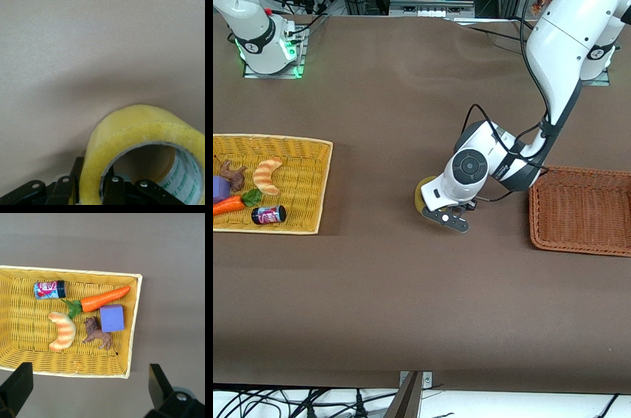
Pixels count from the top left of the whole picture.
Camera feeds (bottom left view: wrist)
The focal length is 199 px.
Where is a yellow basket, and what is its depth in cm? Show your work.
Position in the image: (3, 321)
Opposite edges: (59, 375), (65, 270)
Apparent size = sqrt((65 - 59)^2 + (375 - 270)^2) = 105 px
Actual size ≈ 28.2 cm
Distance = focal length * actual size / apparent size = 199 * 28.2 / 105 = 53.4 cm
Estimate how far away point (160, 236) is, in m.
0.548
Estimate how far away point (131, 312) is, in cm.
52.7
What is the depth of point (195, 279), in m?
0.570
